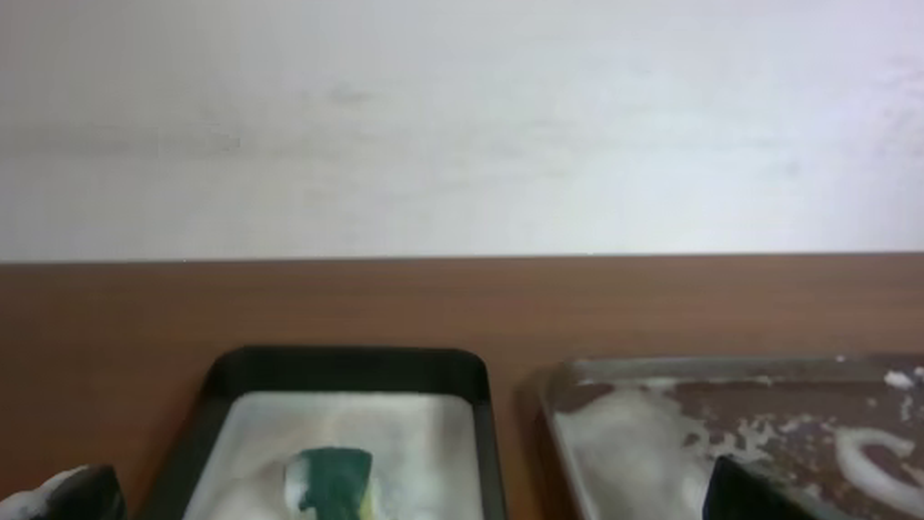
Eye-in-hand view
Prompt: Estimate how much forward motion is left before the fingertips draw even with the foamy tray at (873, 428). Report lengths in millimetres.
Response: Close to 251 millimetres.

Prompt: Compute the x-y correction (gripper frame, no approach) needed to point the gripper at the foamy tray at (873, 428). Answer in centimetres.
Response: To line the gripper up with the foamy tray at (873, 428) in its own frame, it should move 31.6 centimetres right and 19.7 centimetres down.

